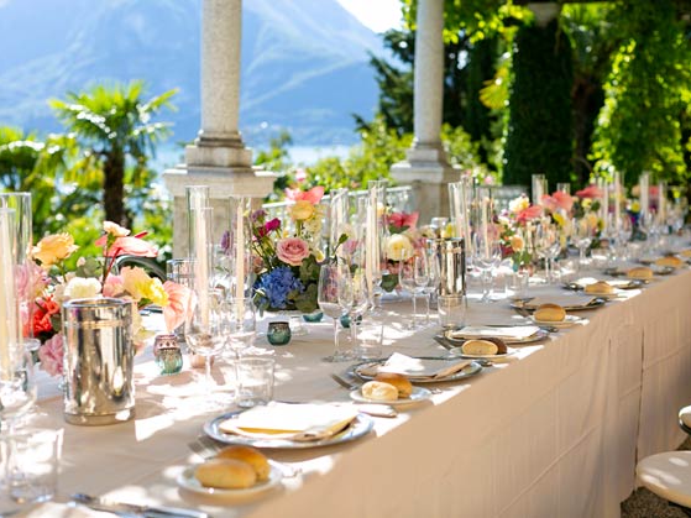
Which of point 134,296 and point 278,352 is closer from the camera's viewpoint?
point 134,296

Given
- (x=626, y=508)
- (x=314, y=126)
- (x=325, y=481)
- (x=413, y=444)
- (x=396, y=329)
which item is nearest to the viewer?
(x=325, y=481)

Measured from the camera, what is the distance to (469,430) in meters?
2.30

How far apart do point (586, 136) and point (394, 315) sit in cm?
1732

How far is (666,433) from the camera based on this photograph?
14.3 ft

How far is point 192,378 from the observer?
2.37 metres

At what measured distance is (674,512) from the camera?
384 cm

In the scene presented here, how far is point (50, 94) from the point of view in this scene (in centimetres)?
7236

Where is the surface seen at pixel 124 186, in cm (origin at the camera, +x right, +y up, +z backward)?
(-284, 94, -1333)

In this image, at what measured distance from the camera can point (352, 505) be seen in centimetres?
179

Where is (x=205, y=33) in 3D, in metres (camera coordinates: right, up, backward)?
(-0.84, 1.35, -6.25)

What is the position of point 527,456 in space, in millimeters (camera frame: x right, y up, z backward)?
(473, -515, -2703)

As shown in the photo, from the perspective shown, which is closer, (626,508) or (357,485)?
(357,485)

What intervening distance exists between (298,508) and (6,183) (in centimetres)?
1091

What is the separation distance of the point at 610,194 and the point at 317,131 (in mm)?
54066

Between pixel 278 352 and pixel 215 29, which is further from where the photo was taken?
pixel 215 29

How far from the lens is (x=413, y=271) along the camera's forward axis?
3.10 m

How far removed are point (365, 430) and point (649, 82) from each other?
8.68 metres

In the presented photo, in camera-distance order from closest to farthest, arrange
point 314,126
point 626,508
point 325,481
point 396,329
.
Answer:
point 325,481 < point 396,329 < point 626,508 < point 314,126

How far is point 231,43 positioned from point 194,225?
4.19 m

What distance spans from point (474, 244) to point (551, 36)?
26.4 feet

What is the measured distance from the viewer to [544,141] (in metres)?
11.2

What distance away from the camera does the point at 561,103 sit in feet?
36.9
